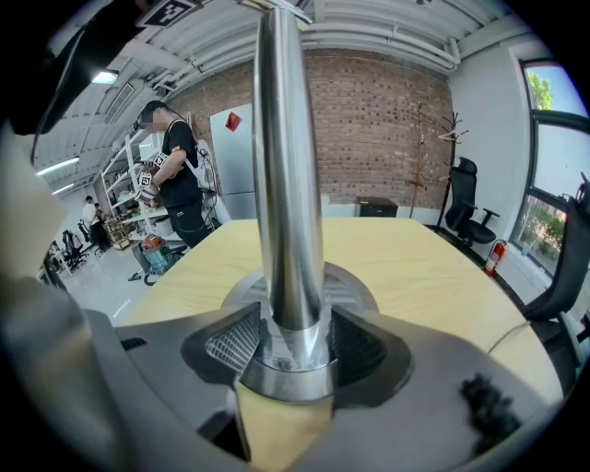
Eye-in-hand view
Prompt: what depth is pixel (201,149) at
Measure in centimetres.
Response: 92.3cm.

Prompt: Say the depth of the stem located at (286,166). Measure in centimetres.
Response: 6.9cm.

Prompt: Is pixel (272,143) at a shallower depth than pixel (371,117)? (yes/no)
Response: Yes.

Prompt: Along the optical axis, what's the offset from pixel (204,309) to pixel (347,150)? Measure in centimetres.
Response: 137.4cm.

Prompt: Are the camera and pixel (325,194) separated by more than 400cm? (yes/no)
Response: No.

